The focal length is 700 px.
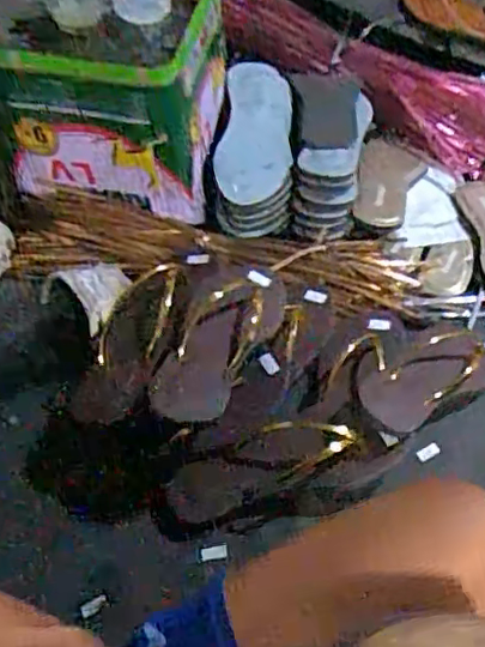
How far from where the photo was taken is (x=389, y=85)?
42.02 inches

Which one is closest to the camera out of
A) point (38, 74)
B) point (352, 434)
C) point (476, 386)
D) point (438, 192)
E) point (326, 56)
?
point (352, 434)

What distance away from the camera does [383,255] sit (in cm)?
89.4

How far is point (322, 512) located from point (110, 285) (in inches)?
13.46

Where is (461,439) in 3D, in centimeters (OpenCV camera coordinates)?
(23.9, 12.4, 72.8)

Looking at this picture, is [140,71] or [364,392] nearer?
[364,392]

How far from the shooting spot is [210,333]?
751 mm

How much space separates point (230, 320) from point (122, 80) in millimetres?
275

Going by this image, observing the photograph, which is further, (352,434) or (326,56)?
(326,56)

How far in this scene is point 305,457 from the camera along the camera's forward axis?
2.179ft

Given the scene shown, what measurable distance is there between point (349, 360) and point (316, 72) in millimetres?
527

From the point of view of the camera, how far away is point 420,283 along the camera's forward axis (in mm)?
879

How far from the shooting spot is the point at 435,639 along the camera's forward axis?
0.35 metres

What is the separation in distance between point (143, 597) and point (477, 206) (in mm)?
669

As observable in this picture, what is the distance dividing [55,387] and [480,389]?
450 millimetres

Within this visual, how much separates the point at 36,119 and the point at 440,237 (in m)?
0.50

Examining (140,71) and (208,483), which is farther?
(140,71)

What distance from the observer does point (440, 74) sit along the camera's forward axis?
1.10 m

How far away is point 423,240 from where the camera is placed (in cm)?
92.7

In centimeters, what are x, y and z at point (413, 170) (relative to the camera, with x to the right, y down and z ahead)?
(23.9, -20.5, 99.2)

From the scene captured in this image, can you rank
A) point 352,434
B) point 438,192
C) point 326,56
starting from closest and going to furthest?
1. point 352,434
2. point 438,192
3. point 326,56

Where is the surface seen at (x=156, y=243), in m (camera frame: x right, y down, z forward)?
(-0.099, -0.090, 0.901)

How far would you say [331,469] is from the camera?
0.66 m
